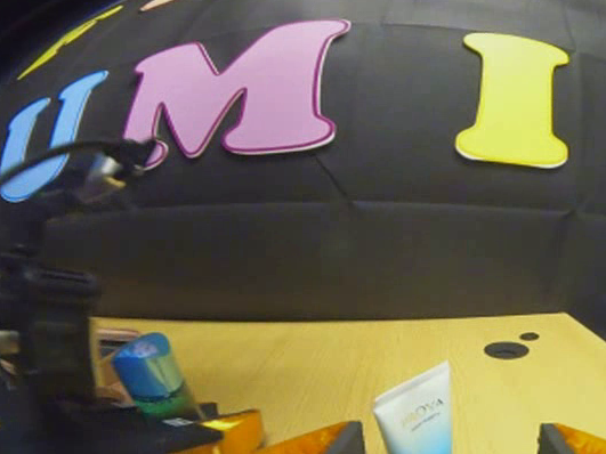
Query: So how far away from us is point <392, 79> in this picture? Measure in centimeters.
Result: 49.4cm
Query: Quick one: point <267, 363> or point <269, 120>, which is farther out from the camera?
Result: point <269, 120>
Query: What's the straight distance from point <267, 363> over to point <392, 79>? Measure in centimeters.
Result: 47.3cm
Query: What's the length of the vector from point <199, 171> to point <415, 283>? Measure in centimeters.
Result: 39.8cm
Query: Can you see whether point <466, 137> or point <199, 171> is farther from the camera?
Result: point <199, 171>
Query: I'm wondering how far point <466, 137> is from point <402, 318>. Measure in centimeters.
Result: 33.7cm
